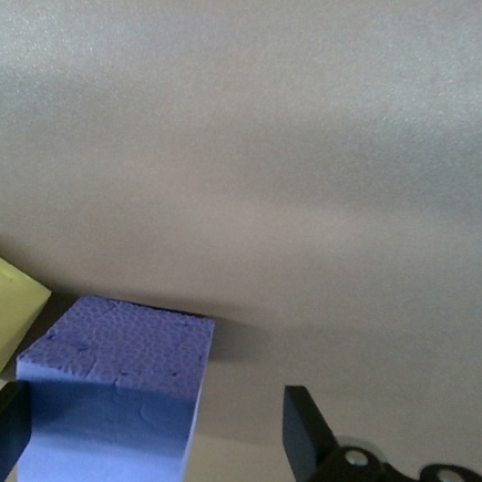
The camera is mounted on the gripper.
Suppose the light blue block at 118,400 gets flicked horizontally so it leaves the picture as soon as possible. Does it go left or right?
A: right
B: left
B
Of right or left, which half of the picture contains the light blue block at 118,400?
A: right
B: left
B
